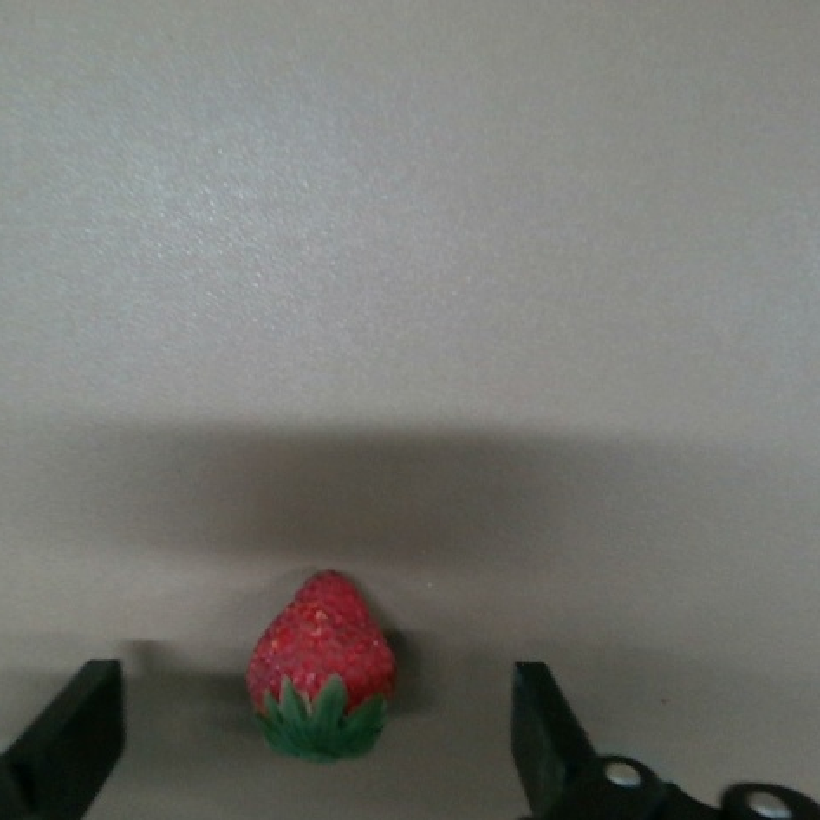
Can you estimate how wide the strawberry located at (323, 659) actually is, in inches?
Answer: Close to 1.2 in.
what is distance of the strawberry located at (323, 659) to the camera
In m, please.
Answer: Approximately 0.135 m.
